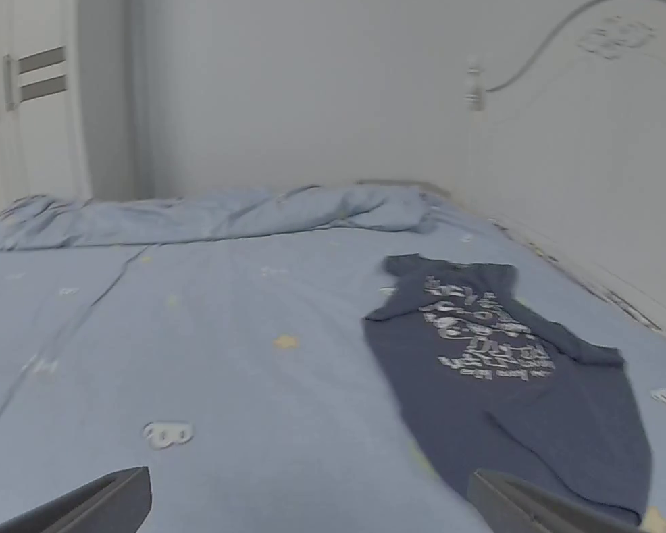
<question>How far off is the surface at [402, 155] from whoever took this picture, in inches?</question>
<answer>74.0 in</answer>
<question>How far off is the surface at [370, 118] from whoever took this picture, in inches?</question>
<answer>70.5 in</answer>
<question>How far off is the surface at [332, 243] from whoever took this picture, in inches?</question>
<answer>33.1 in</answer>
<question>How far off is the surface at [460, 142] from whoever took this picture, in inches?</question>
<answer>53.7 in</answer>
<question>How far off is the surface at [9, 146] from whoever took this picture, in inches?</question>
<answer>44.4 in</answer>
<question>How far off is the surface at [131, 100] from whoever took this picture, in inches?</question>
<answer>63.0 in</answer>
